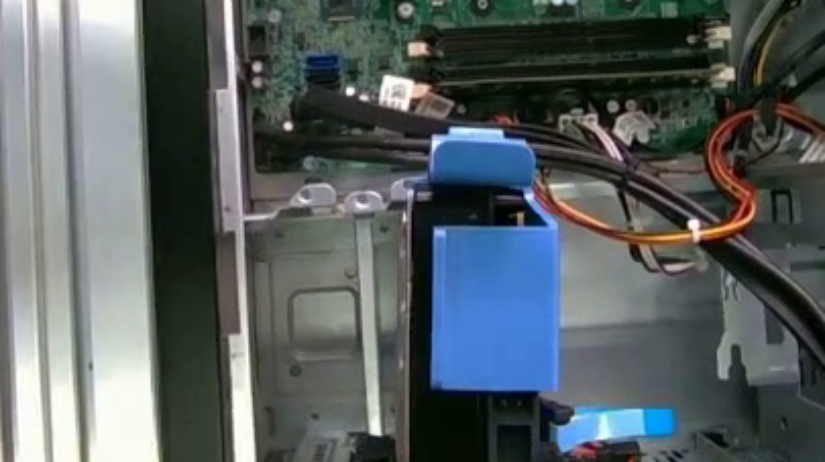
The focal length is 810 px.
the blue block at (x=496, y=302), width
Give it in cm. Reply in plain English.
The blue block at (x=496, y=302): about 1.8 cm.
